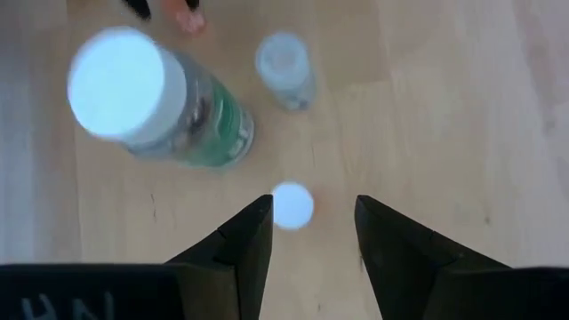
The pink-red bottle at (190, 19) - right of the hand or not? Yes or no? No
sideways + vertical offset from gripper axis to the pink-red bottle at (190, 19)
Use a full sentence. The alignment correction needed for the pink-red bottle at (190, 19) in the gripper frame is 9.5cm to the left and 8.8cm up.
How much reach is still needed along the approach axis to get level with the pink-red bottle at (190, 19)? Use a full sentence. The axial distance from the jaws to the pink-red bottle at (190, 19) is 18.0cm.
